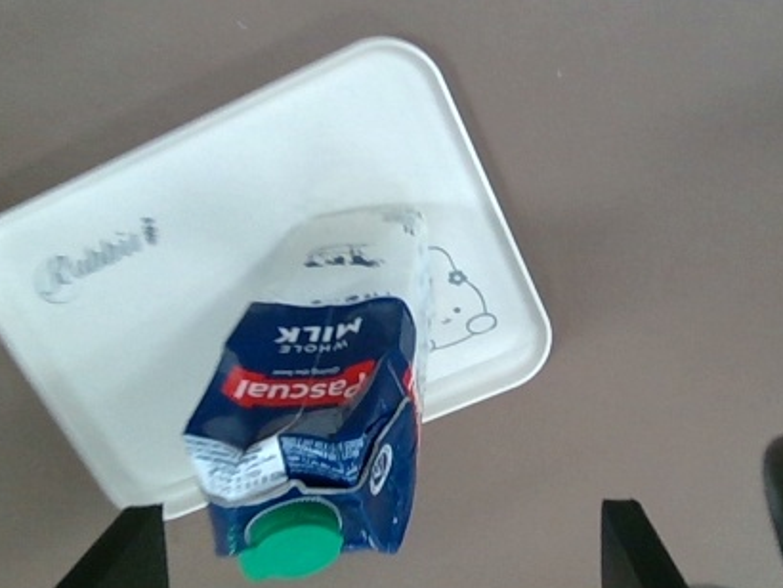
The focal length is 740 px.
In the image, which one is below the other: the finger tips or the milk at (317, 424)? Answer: the finger tips
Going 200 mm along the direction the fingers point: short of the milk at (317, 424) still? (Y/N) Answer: N
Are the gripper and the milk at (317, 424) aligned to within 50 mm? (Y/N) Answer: Y
